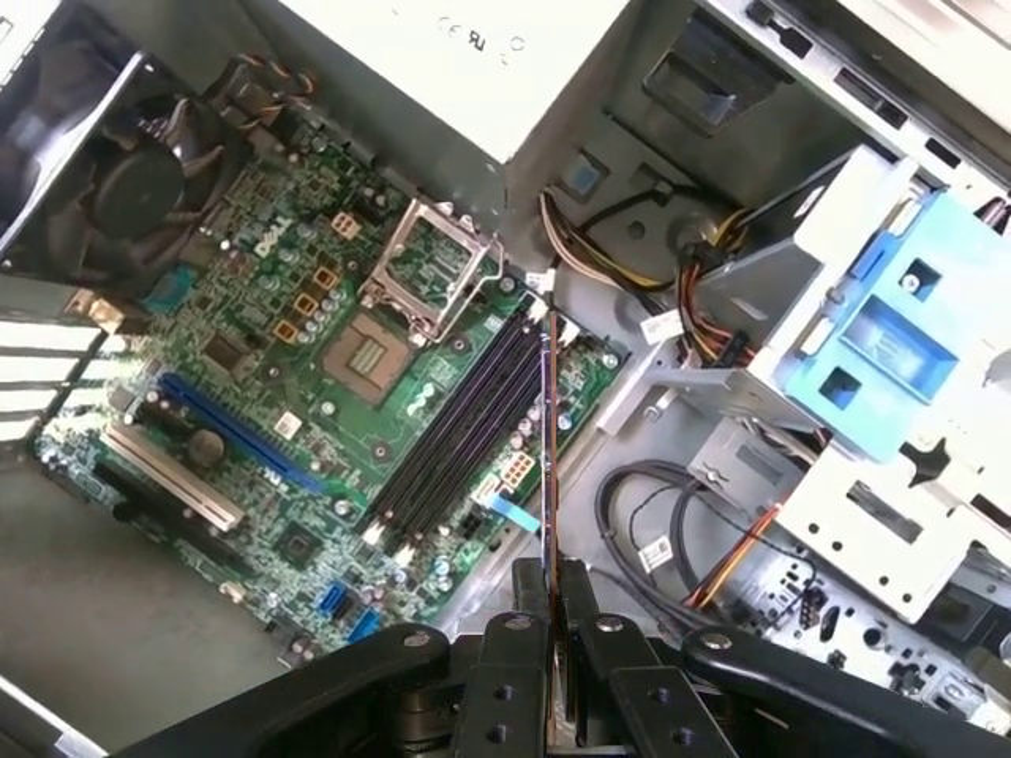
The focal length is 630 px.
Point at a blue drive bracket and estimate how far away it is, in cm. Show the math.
Position in the image: (907, 319)
Opposite edges: (827, 425), (975, 218)
Span in pixels = √((975 - 827)² + (425 - 218)²) = 254 px
Physical span ≈ 8.2 cm
Distance = focal length × physical span / span in pixels = 630 × 8.2 / 254 = 20.3 cm
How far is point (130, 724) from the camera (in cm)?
24.9
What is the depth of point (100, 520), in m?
0.346
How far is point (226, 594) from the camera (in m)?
0.354
